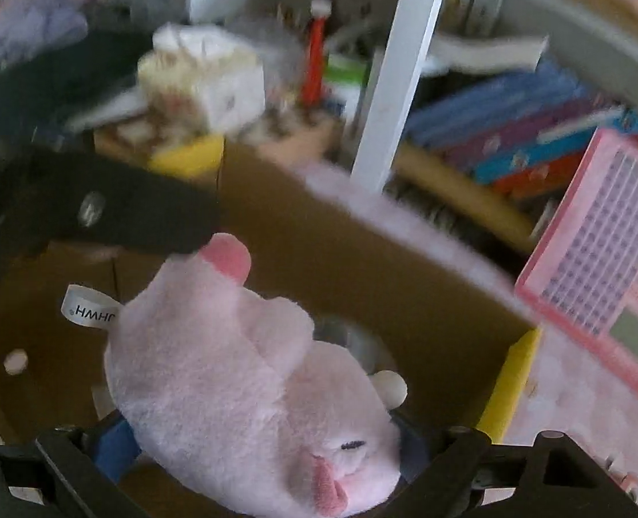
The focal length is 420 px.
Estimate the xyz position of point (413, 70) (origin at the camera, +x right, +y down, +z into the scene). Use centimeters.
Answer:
(10.6, -20.5, 42.4)

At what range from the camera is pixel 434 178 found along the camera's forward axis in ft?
1.650

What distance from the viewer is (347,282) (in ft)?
0.893

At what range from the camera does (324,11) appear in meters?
0.469

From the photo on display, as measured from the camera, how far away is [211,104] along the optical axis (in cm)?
40.0

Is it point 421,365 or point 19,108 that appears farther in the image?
point 19,108

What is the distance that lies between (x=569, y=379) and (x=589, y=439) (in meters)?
0.066

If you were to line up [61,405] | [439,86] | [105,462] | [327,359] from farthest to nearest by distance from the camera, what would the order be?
[439,86], [61,405], [327,359], [105,462]

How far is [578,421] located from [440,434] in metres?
0.329

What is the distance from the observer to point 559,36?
1.687 feet

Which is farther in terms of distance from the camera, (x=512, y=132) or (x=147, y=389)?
(x=512, y=132)

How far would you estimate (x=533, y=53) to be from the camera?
1.245 feet

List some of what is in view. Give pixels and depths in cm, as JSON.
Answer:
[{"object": "plush toy", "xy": [241, 382], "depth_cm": 10.0}]

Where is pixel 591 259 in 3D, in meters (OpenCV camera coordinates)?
(0.292, -0.007, 0.389)

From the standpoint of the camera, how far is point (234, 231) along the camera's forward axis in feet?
1.034

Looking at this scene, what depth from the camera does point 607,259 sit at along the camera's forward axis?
0.381 metres

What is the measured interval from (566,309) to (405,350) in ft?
0.833

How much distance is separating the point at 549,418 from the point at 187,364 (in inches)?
13.39
